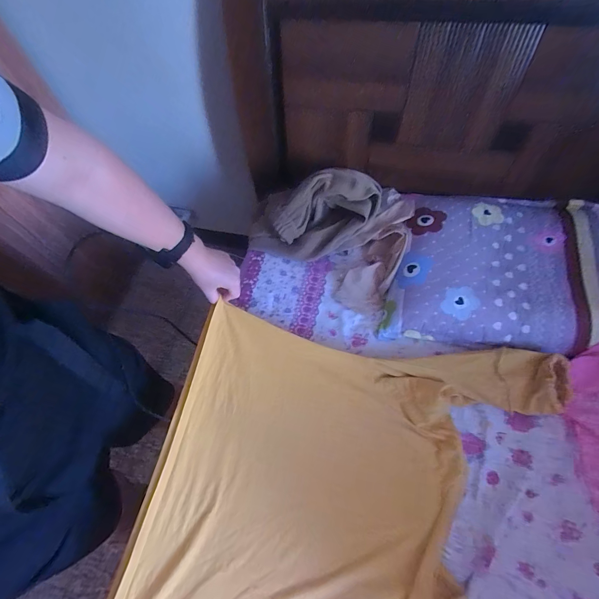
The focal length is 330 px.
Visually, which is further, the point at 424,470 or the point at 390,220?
the point at 390,220

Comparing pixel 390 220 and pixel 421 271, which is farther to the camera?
pixel 390 220

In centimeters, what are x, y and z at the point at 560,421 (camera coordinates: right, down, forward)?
(51.7, 24.2, 64.6)

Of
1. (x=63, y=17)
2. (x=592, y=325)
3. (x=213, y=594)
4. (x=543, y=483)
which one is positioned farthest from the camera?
(x=63, y=17)

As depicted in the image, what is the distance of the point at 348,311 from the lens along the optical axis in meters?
0.825

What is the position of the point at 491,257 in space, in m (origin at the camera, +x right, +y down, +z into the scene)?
(0.453, -0.100, 0.767)

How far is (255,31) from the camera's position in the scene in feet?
2.711

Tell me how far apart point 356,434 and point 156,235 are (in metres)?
0.534

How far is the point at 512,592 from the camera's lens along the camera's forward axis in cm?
54.1

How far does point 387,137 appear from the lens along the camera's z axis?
964 millimetres

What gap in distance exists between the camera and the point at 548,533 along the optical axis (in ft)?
1.870

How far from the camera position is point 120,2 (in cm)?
92.9

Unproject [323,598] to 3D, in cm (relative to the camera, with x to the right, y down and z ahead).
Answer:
(4.0, 49.6, 54.0)

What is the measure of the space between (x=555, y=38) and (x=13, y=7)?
140.2 cm

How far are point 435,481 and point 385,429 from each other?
0.125 meters

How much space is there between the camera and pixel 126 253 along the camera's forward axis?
0.698 m

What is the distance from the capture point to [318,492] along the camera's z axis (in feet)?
2.023

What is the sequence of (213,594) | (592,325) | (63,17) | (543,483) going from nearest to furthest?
(213,594) → (543,483) → (592,325) → (63,17)

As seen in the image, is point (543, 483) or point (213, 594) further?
point (543, 483)

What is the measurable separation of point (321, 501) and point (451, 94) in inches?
37.54

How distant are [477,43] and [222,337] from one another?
796mm

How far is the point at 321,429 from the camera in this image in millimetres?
671

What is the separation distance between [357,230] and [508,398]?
505 millimetres
